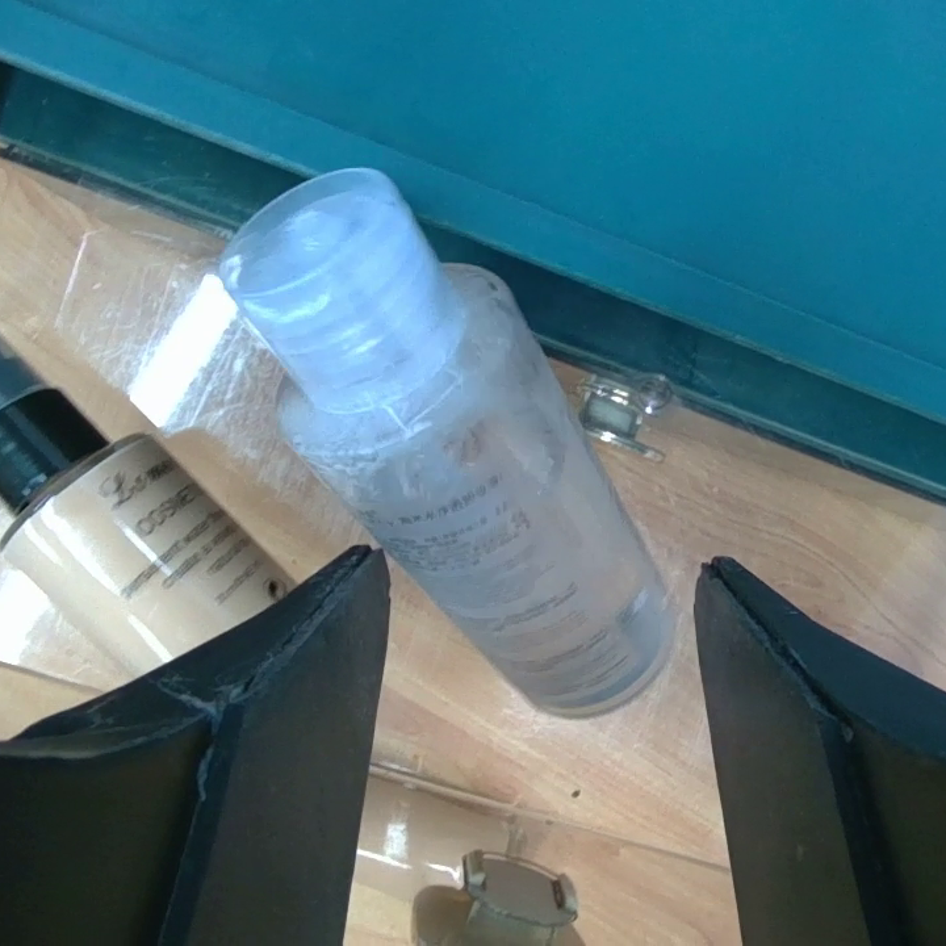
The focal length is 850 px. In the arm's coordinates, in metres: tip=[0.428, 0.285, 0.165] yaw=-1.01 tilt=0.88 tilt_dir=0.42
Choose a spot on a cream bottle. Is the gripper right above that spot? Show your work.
Cream bottle: at (125, 543)
Spot straight below the gripper: (543, 565)
Error right in the image ≈ -0.077 m
Error up in the image ≈ 0.003 m
Image right, in the arm's axes = (cos(yaw), sin(yaw)) = (cos(-1.01), sin(-1.01)) = (0.532, -0.847)
Image up, in the arm's axes = (-sin(yaw), cos(yaw)) = (0.847, 0.532)
Move = error right * image right + error up * image up = -0.077 * (0.532, -0.847) + 0.003 * (0.847, 0.532) = (-0.038, 0.067) m
Target = tip + move = (0.428, 0.285) + (-0.038, 0.067) = (0.390, 0.352) m
Distance to move = sqrt((-0.038)^2 + 0.067^2) = 0.077 m
Lined up (within 0.02 m)? 0.077 >= 0.02, so no
